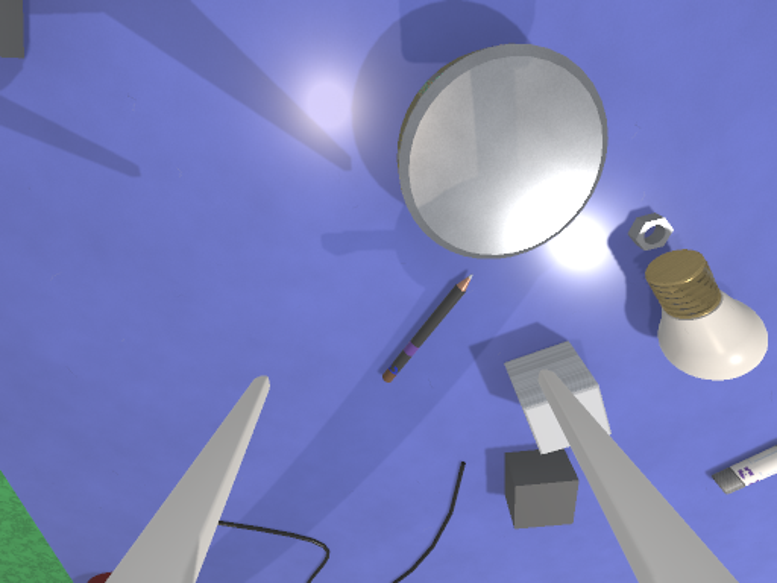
sideways move to the nut = right by 13.6 cm
the cube at 536,401 L-R distance from jaws = right by 7.7 cm
fingers closest to the bulb or the pen at 427,330 = the pen
the can position wrt fingertips = right by 4.0 cm, up by 6.0 cm, forward by 6.5 cm
gripper-frame vertical shift to the nut = up by 1.3 cm
left-right and up-down from the gripper axis to the block at 541,488 = right by 10.0 cm, down by 16.2 cm
the block at 541,488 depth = 27.0 cm
